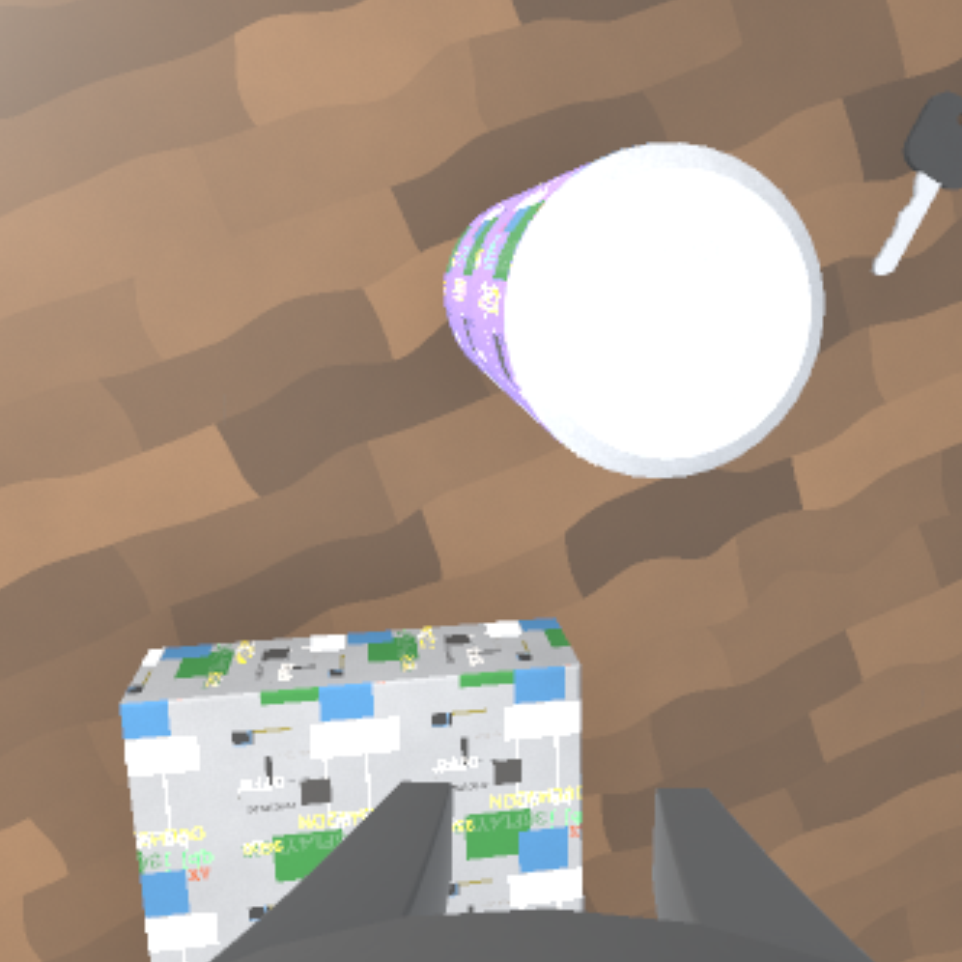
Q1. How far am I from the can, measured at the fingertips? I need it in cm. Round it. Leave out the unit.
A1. 8

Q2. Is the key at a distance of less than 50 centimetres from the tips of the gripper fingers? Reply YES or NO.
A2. YES.

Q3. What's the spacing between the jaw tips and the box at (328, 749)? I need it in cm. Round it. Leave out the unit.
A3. 14

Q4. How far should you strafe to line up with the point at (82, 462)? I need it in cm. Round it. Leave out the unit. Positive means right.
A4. -13

